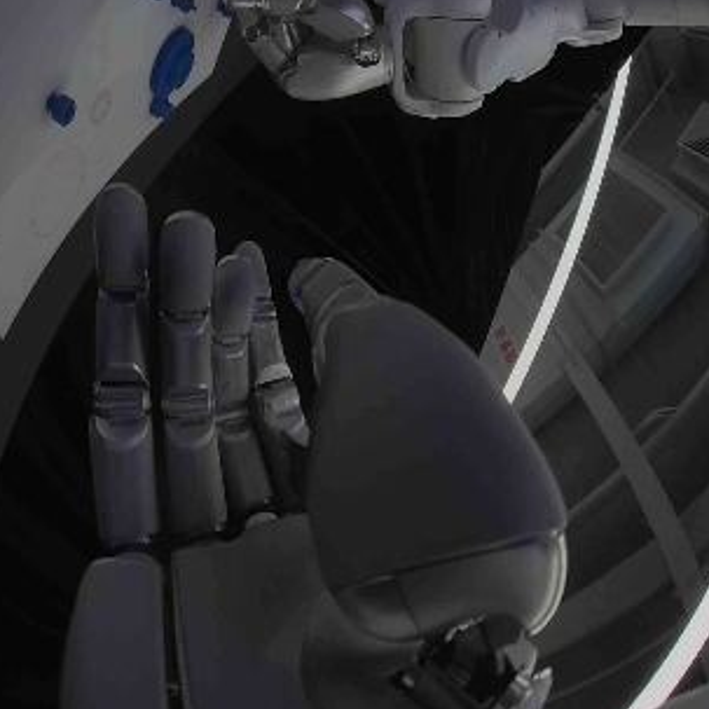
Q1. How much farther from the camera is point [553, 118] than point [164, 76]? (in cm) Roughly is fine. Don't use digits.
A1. seventy-eight centimetres

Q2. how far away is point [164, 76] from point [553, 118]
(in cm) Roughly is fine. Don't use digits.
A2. one hundred thirty-seven centimetres

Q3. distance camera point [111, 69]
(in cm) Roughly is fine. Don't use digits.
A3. thirteen centimetres

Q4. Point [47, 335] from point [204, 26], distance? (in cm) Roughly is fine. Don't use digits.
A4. thirty-two centimetres

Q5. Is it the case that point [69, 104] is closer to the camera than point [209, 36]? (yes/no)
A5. yes

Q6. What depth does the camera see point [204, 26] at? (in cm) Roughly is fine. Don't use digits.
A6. twenty-four centimetres

